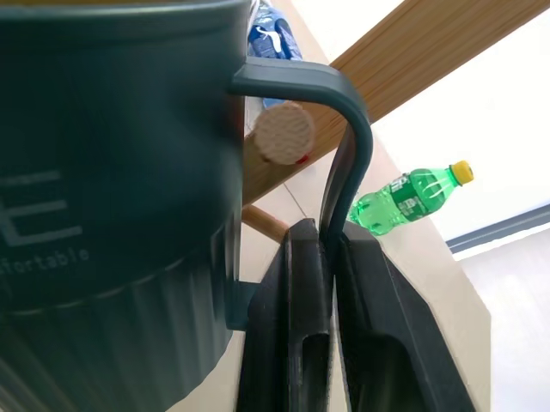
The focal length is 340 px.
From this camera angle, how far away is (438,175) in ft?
1.248

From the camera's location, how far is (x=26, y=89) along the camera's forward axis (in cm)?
4.8

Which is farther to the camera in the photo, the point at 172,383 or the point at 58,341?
the point at 172,383

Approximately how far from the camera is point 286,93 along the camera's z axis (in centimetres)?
6.4

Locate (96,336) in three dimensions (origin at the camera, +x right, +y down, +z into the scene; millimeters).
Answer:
(-38, 29, 74)

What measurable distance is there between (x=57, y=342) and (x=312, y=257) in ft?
0.188

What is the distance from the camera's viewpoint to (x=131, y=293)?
72 millimetres

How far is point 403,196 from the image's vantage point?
1.295ft

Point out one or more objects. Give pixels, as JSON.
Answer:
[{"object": "red-tipped peg", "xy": [284, 134]}]

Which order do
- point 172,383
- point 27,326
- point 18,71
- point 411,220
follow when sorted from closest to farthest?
point 18,71
point 27,326
point 172,383
point 411,220

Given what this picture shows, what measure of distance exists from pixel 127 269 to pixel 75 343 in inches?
0.88

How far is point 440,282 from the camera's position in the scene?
0.512m

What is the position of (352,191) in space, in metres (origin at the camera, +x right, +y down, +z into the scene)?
(0.018, -0.003, 0.073)

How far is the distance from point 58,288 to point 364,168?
0.064m

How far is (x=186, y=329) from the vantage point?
89 millimetres

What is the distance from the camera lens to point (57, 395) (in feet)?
0.270

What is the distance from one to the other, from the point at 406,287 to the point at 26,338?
0.078 m

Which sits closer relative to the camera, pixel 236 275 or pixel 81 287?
pixel 81 287
